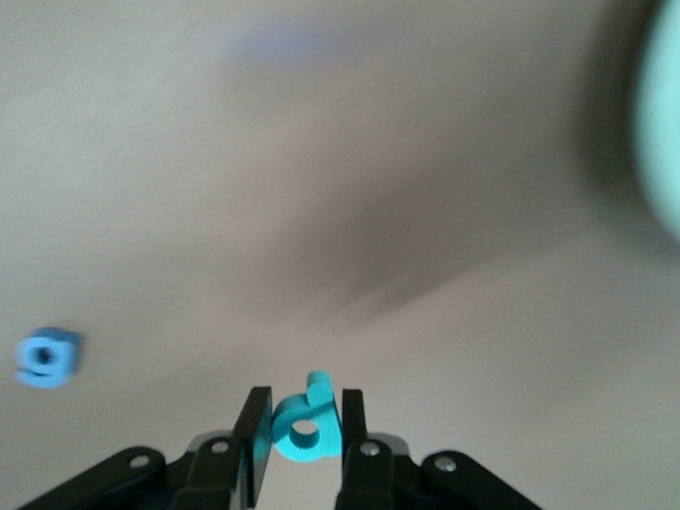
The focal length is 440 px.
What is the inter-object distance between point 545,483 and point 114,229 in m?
0.324

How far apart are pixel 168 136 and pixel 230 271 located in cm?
7.0

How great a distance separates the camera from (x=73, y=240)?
0.683 ft

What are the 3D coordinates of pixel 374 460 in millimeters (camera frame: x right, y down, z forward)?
(9, 52, 113)

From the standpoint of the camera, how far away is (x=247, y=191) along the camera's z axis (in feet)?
0.680

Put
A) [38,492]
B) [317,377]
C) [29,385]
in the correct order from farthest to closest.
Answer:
1. [38,492]
2. [29,385]
3. [317,377]

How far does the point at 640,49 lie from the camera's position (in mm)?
197

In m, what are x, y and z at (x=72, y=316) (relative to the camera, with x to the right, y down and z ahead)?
(-0.137, 0.031, 0.224)

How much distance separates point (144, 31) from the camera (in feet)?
0.578

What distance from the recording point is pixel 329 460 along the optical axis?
283 millimetres

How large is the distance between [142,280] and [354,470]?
0.157 m

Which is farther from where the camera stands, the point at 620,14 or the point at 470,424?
the point at 470,424

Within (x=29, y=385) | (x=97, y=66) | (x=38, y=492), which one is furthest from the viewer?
(x=38, y=492)

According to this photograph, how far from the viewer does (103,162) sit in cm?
19.5

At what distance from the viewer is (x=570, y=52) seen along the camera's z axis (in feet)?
0.639

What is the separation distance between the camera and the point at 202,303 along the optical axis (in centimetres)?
22.9

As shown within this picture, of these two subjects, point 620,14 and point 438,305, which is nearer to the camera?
point 620,14

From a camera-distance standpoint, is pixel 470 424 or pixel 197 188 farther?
pixel 470 424

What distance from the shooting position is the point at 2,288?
21.4cm

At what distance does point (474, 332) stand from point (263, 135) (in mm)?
158

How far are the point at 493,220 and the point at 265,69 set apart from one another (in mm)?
131

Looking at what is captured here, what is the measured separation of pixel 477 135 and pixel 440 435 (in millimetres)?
188

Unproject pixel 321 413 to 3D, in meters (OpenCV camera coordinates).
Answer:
(-0.006, 0.054, 0.150)
